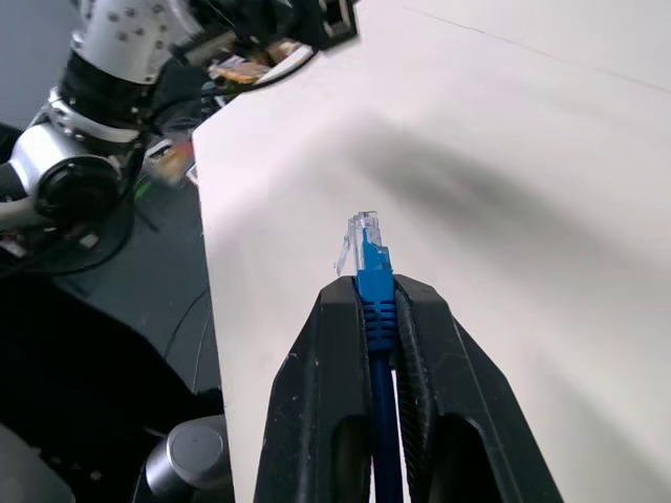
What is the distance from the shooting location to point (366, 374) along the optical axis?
0.208ft

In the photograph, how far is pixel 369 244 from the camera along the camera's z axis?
3.81 inches

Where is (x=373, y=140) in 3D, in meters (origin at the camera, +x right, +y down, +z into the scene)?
(0.043, -0.109, 0.409)

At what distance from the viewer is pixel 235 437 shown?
28.1 cm

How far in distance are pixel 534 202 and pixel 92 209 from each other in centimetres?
32.0

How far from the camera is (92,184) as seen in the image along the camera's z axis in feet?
0.988

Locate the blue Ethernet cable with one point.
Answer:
(372, 278)

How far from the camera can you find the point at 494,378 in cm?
6.4

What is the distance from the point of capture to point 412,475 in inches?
2.62

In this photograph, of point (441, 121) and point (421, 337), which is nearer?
point (421, 337)

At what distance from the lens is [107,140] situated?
29.8 cm

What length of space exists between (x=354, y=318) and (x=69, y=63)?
30.2cm

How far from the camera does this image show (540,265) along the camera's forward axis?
0.820 ft

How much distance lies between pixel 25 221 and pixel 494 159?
35.0 cm

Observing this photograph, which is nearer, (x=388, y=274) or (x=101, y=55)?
(x=388, y=274)

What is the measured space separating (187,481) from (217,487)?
31 millimetres

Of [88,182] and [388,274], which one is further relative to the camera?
[88,182]

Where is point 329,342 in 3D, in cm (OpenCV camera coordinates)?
(0.0, 1.5, 6.8)
